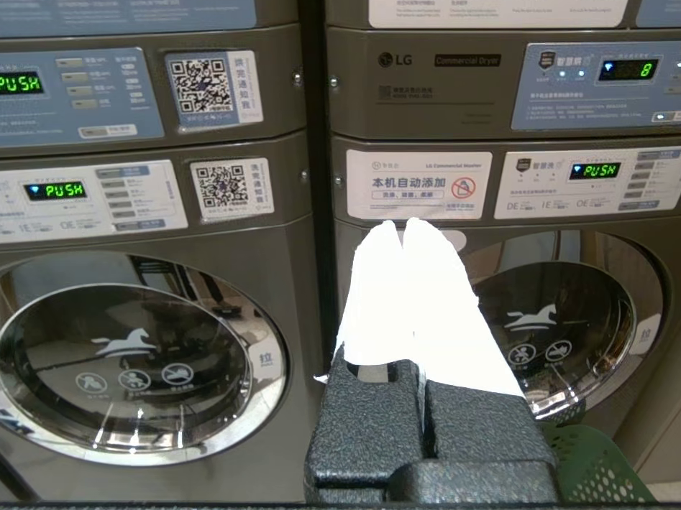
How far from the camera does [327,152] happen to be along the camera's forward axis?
65.5cm

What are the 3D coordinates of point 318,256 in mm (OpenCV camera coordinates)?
(-35, 0, 764)

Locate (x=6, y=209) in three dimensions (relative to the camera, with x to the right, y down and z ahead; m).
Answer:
(-0.423, -0.058, 0.611)

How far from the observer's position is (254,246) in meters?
0.700

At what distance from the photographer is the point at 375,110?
0.565 m

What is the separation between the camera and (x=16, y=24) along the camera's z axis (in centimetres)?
48.9

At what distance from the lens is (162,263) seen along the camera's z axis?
0.697 metres

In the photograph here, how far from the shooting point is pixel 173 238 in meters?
0.668

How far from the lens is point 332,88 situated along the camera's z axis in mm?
573

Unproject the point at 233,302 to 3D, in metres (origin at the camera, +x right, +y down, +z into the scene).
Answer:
(-0.172, 0.075, 0.763)

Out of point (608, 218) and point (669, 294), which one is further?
point (669, 294)

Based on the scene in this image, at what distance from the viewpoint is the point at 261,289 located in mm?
753

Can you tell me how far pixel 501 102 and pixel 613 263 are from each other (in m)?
0.364

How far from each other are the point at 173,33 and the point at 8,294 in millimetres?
468

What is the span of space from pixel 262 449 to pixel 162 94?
0.754 metres

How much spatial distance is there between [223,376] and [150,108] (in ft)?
1.651

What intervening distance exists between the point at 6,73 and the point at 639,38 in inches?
27.30

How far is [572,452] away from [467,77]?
2.966 ft

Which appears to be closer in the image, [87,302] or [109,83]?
[109,83]

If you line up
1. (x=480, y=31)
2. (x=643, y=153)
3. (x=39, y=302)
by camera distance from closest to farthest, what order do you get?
(x=480, y=31) < (x=643, y=153) < (x=39, y=302)

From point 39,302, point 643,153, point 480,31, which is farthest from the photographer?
point 39,302

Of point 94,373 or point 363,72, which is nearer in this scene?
point 363,72

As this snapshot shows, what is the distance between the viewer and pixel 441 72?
20.99 inches
